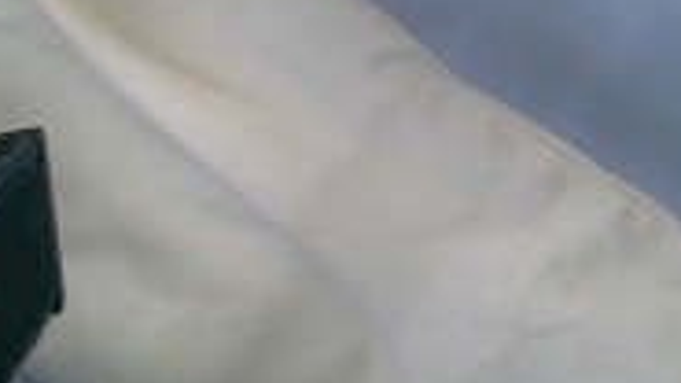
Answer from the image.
Which is closer to the camera if you compare the spot at (399,42) and the spot at (126,123)? Answer: The spot at (126,123).
Compare the depth of the spot at (612,185) and the spot at (119,208); which is closer to the camera? Answer: The spot at (119,208).
The spot at (281,1) is how far from the camera in m? Answer: 0.235 metres.
Estimate how far from the lens the spot at (450,93) is. Measure in m. Answer: 0.251 metres.
